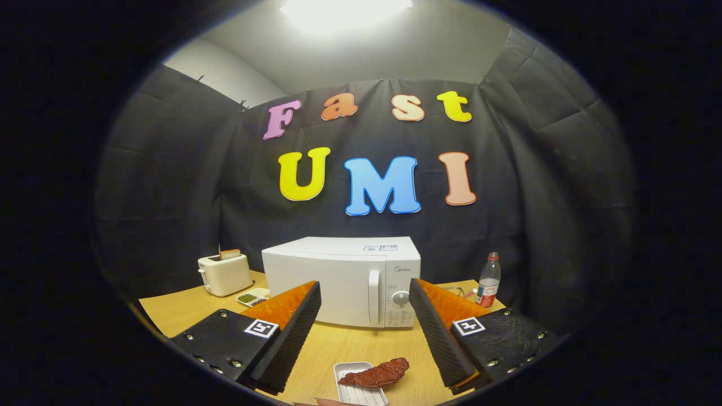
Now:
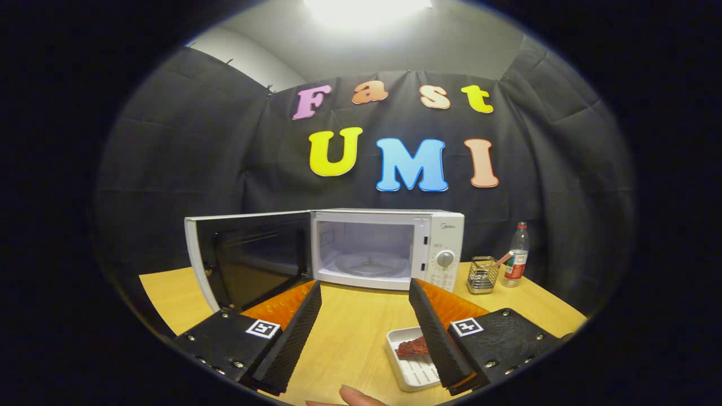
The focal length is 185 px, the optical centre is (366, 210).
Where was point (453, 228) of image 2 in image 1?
[407, 271]
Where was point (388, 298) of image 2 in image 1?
[348, 332]
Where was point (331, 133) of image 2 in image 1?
[300, 154]
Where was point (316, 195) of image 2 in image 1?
[288, 220]
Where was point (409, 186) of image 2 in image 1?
[379, 209]
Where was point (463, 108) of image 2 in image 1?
[438, 118]
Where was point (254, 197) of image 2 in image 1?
[230, 221]
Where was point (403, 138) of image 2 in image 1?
[372, 158]
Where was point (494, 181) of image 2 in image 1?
[471, 198]
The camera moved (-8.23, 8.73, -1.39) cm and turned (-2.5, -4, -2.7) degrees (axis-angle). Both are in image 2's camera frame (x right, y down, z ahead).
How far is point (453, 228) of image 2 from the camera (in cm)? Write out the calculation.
Match in image 1: (407, 271)
Lens distortion: too large to triangulate
Depth ≈ 36.4 cm
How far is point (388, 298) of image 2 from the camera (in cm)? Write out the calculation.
Match in image 1: (348, 332)
Lens distortion: too large to triangulate
Depth ≈ 40.1 cm
